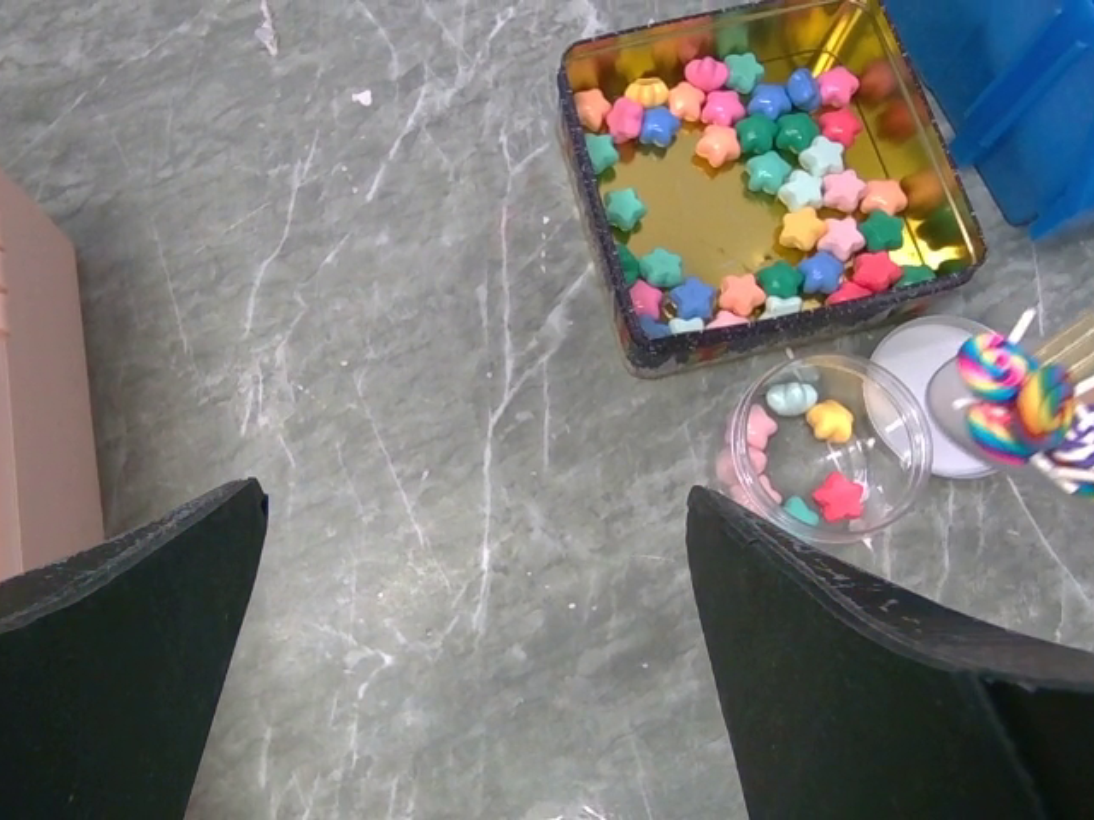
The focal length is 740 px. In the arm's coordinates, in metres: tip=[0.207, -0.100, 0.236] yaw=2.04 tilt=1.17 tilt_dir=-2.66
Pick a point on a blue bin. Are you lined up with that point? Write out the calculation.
Blue bin: at (1035, 67)
Going straight down, the gripper lands at: (501, 575)
Offset right in the picture ~ 0.246 m
Offset up in the picture ~ 0.226 m
Picture right, in the arm's axes = (cos(yaw), sin(yaw)) = (cos(2.04), sin(2.04)) = (-0.452, 0.892)
Picture up, in the arm's axes = (-sin(yaw), cos(yaw)) = (-0.892, -0.452)
Move = offset right * picture right + offset up * picture up = 0.246 * (-0.452, 0.892) + 0.226 * (-0.892, -0.452) = (-0.313, 0.117) m
New position = tip + move = (0.207, -0.100) + (-0.313, 0.117) = (-0.106, 0.017) m
Length of the move = sqrt((-0.313)**2 + 0.117**2) = 0.334 m
Lined up (within 0.02 m)? 0.334 >= 0.02, so no
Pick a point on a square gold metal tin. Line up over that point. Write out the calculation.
Square gold metal tin: at (713, 222)
Going straight down, the gripper lands at: (501, 575)
Offset right in the picture ~ 0.114 m
Offset up in the picture ~ 0.190 m
Picture right, in the arm's axes = (cos(yaw), sin(yaw)) = (cos(2.04), sin(2.04)) = (-0.452, 0.892)
Picture up, in the arm's axes = (-sin(yaw), cos(yaw)) = (-0.892, -0.452)
Move = offset right * picture right + offset up * picture up = 0.114 * (-0.452, 0.892) + 0.190 * (-0.892, -0.452) = (-0.221, 0.016) m
New position = tip + move = (0.207, -0.100) + (-0.221, 0.016) = (-0.014, -0.084) m
Length of the move = sqrt((-0.221)**2 + 0.016**2) = 0.222 m
Lined up already (within 0.02 m)? 0.222 >= 0.02, so no
